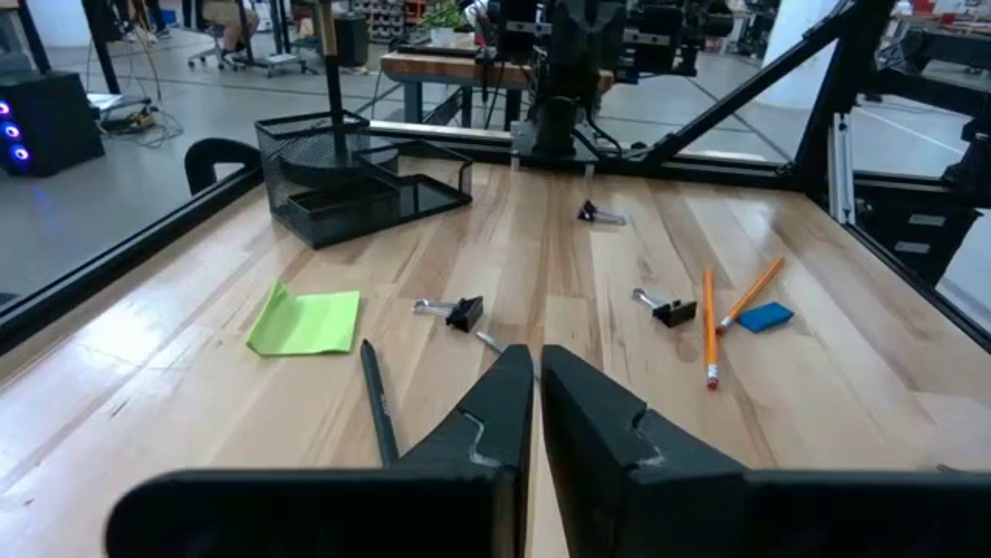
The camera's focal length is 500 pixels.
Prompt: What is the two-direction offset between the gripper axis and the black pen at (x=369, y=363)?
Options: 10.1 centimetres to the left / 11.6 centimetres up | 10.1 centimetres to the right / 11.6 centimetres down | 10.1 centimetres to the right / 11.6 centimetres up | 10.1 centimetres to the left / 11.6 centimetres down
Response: 10.1 centimetres to the left / 11.6 centimetres down

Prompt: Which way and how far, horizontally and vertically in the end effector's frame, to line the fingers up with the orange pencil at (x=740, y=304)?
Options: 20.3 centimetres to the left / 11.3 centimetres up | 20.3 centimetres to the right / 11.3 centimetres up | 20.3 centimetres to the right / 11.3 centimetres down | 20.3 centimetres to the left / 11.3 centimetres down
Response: 20.3 centimetres to the right / 11.3 centimetres down

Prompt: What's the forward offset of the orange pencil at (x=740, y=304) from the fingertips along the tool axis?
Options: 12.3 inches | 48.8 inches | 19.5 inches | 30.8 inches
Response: 12.3 inches

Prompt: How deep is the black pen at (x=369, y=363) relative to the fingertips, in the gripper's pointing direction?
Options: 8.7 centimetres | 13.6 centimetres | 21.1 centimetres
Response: 21.1 centimetres

